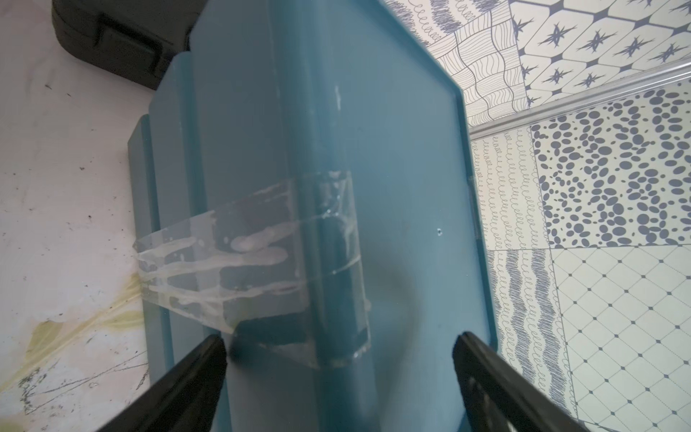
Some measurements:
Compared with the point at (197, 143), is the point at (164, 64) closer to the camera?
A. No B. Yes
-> A.
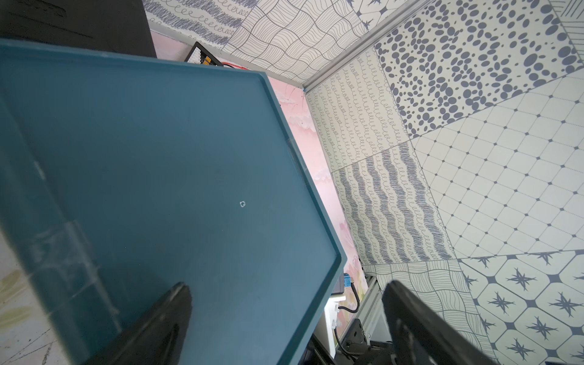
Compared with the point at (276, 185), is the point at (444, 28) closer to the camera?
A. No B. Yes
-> A.
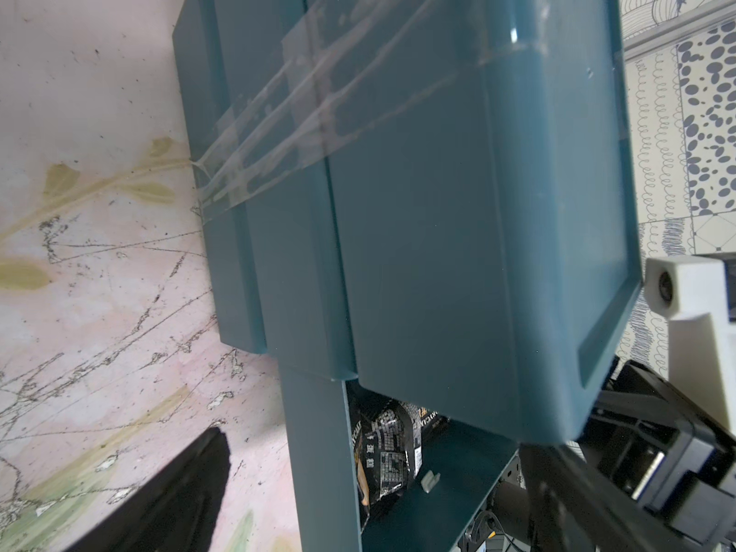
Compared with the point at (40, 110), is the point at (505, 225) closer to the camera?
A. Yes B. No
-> A.
